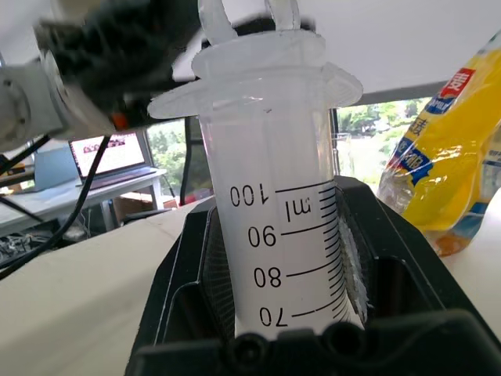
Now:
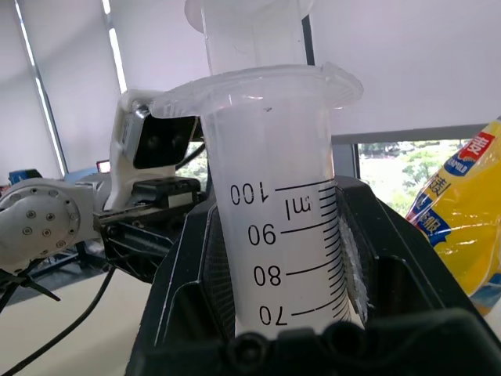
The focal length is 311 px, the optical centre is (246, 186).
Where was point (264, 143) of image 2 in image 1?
moved
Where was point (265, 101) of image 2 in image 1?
moved
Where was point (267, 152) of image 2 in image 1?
moved
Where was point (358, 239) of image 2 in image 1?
on the gripper
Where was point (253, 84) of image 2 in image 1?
moved
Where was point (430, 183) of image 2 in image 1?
[411, 128]
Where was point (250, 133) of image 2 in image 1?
moved
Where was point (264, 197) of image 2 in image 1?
moved
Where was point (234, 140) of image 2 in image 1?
moved
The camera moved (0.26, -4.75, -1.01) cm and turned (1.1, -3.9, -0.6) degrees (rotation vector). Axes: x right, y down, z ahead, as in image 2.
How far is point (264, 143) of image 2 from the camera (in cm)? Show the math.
Match in image 1: it moved, so can't triangulate
Depth ≈ 7.2 cm
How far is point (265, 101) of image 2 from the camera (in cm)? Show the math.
Match in image 1: it moved, so can't triangulate
Depth ≈ 7.2 cm
